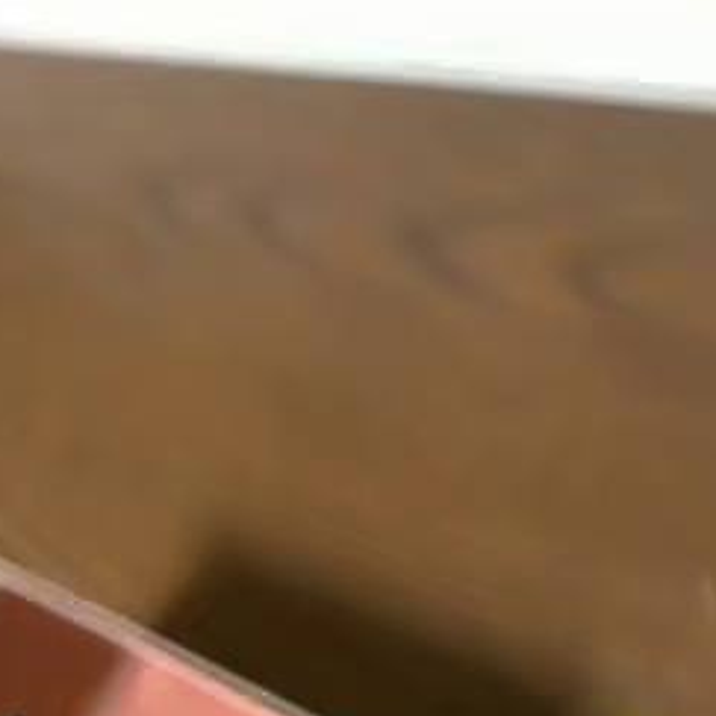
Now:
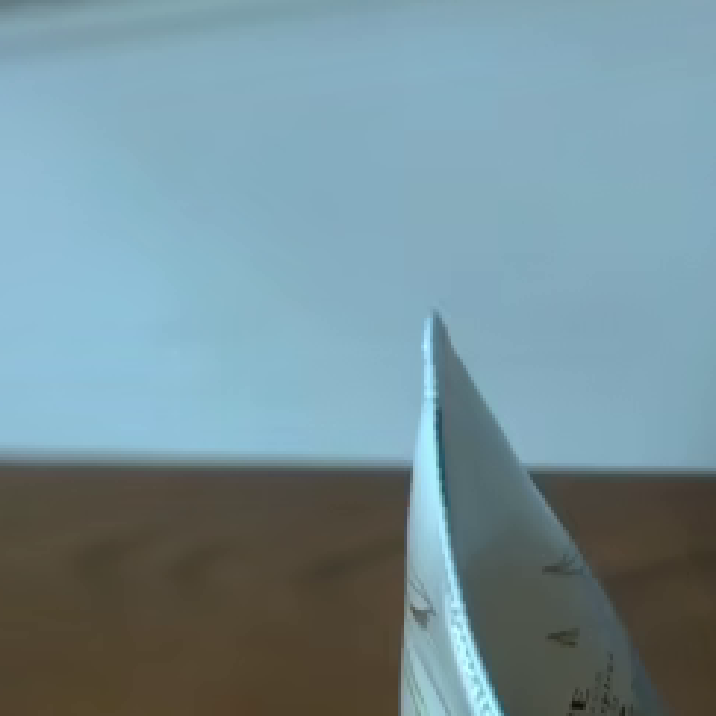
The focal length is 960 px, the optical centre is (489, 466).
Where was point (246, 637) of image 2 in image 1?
[294, 302]
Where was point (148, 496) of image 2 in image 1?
[220, 107]
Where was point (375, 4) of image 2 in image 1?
out of view
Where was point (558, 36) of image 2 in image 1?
out of view
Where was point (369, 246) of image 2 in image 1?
out of view
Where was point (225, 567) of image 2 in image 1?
[290, 206]
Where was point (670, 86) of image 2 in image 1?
out of view
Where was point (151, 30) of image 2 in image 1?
out of view
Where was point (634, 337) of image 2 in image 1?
out of view
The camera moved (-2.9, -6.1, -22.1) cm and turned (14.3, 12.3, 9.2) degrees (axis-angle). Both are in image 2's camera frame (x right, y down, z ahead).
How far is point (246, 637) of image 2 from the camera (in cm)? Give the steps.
In image 1: (294, 302)
Lens distortion: small
Corrected for the turn = (294, 302) rotated by (-14.3, -12.3, -9.2) degrees = (62, 593)
Shift in x = 62 - 246 = -184 px
Pixels from centre = 62 - 489 = -427 px
Depth = (focal length * move right - pixels from centre * move ahead) / shift = (960 * (-2.9) - (-427) * (-22.1)) / (-184) = (-2784 - 9436.7) / (-184) = -12220.7 / (-184) = 66.4 cm
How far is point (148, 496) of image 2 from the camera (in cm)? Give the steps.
In image 1: (220, 107)
Lens distortion: small
Corrected for the turn = (220, 107) rotated by (-14.3, -12.3, -9.2) degrees = (-36, 406)
Shift in x = -36 - 148 = -184 px
Pixels from centre = -36 - 489 = -525 px
Depth = (focal length * move right - pixels from centre * move ahead) / shift = (960 * (-2.9) - (-525) * (-22.1)) / (-184) = (-2784 - 11602.5) / (-184) = -14386.5 / (-184) = 78.2 cm
